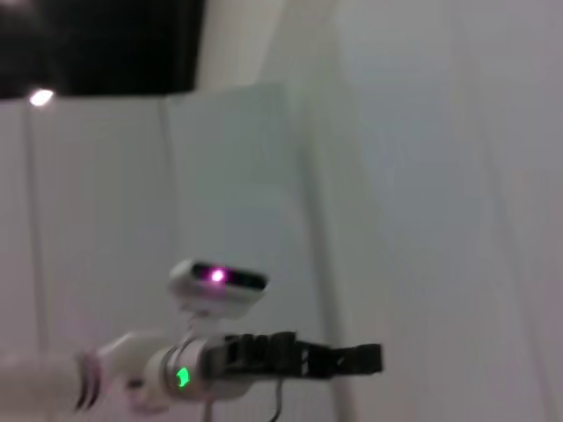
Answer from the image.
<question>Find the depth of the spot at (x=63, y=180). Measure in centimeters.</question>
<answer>109.6 centimeters, roughly.</answer>
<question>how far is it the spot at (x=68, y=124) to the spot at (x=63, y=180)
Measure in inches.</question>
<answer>That's roughly 5.0 inches.</answer>
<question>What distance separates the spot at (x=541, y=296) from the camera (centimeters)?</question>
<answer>Estimated at 54.6 centimeters.</answer>
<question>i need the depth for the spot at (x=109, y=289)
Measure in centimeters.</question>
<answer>About 104.9 centimeters from the camera.</answer>
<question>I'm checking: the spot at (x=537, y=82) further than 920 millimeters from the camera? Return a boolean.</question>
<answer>false</answer>
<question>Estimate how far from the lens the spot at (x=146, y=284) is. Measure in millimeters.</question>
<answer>It's about 1063 millimeters away.</answer>
